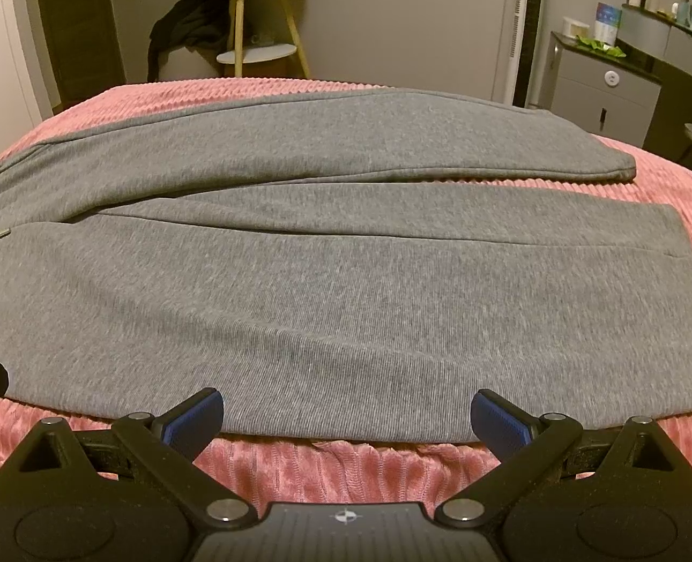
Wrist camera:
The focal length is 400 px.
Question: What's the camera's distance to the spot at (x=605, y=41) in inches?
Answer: 44.0 in

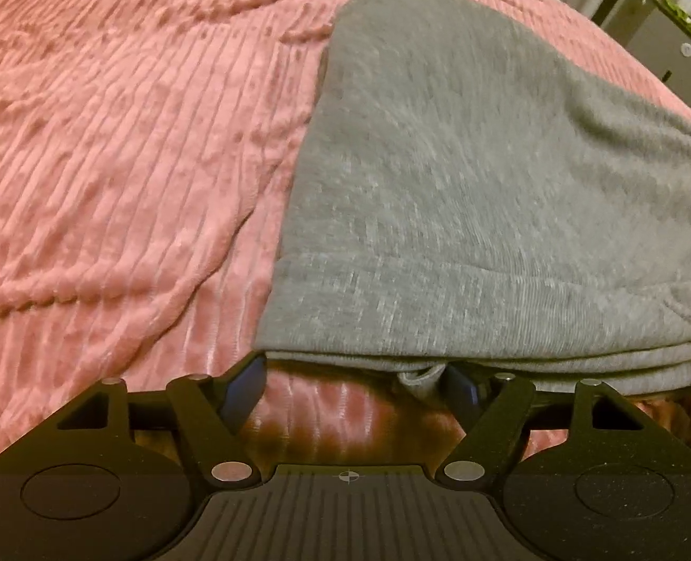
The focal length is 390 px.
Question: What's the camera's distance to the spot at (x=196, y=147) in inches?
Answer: 7.8 in

